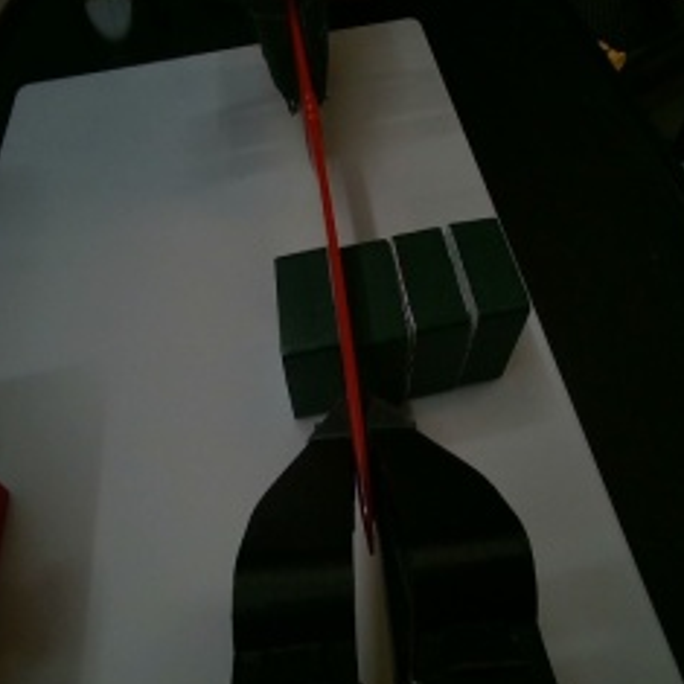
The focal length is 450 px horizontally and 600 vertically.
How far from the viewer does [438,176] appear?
212 millimetres

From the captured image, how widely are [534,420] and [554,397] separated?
1.1 centimetres

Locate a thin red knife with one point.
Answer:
(330, 222)

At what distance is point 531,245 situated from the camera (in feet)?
0.624

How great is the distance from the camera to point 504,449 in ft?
0.493

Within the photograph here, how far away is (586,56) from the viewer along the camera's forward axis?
24.9 centimetres

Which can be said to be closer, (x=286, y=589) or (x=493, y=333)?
(x=286, y=589)

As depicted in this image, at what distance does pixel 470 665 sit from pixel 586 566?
3.33 inches

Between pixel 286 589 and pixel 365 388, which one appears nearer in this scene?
pixel 286 589

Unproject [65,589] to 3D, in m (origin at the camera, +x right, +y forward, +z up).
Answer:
(-0.087, 0.141, -0.059)

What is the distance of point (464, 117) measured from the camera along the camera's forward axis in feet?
0.761

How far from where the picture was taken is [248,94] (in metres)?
0.252

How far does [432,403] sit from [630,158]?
0.466 feet

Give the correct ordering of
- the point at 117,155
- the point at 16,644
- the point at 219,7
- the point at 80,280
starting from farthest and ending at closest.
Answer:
the point at 219,7, the point at 117,155, the point at 80,280, the point at 16,644

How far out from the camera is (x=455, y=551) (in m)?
0.073

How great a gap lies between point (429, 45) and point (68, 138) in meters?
0.207

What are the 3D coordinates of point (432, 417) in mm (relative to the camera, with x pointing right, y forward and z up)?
(32, 157, -20)

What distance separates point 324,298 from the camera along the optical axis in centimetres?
14.1
